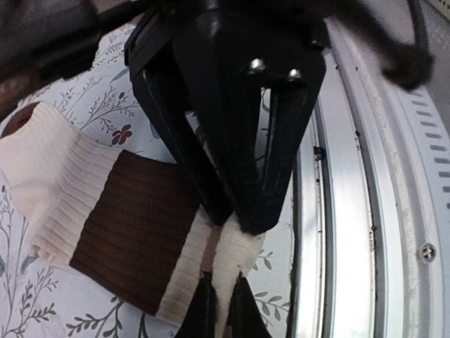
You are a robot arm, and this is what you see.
**Question:** how far to the metal rail at pixel [351, 211] from gripper tips in each direction
Reply in plain English.
**Answer:** The end effector reaches the metal rail at pixel [351, 211] with its fingertips after moving 2.7 inches right, 0.6 inches up and 1.2 inches forward.

**Question:** L/R offset to the socks at pixel [134, 225] from the tips? Reply in plain English.
**Answer:** For the fingers to line up with the socks at pixel [134, 225], the hand should shift 1.9 inches left.

**Question:** How much more forward travel do the fingers need to be level with the socks at pixel [134, 225]? Reply in plain English.
**Answer:** The forward offset of the socks at pixel [134, 225] from the gripper's fingertips along the gripper's pointing direction is 1.3 inches.

